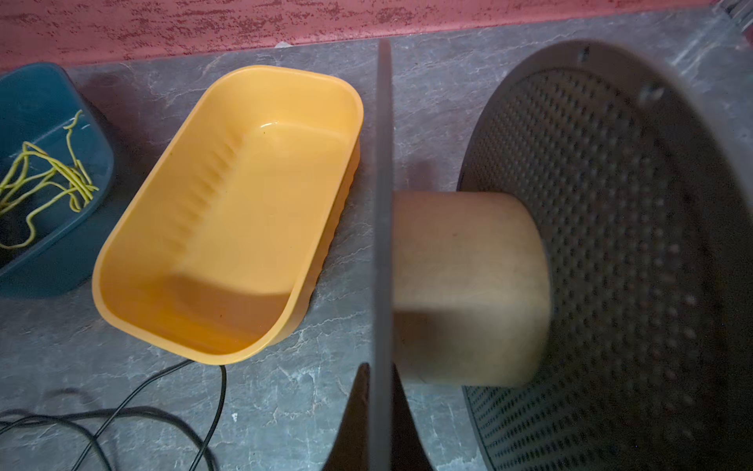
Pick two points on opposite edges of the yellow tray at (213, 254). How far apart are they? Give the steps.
Real span ~ 25.0 cm
Opposite edges: (177, 354), (279, 67)
Apparent span = sqrt((279 - 177)**2 + (354 - 67)**2) = 305 px
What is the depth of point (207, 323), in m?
0.23
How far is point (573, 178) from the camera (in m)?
0.09
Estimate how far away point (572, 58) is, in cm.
9.2
